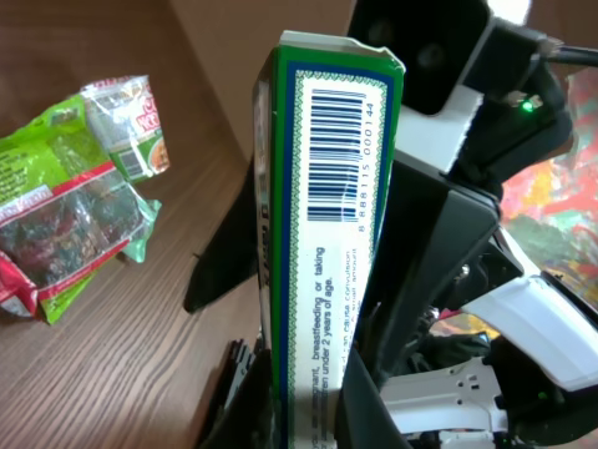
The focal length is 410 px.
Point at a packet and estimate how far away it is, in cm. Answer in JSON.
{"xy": [118, 97], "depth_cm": 41.9}
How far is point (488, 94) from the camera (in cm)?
13.4
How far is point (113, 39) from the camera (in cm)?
55.9
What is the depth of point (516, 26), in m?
0.120
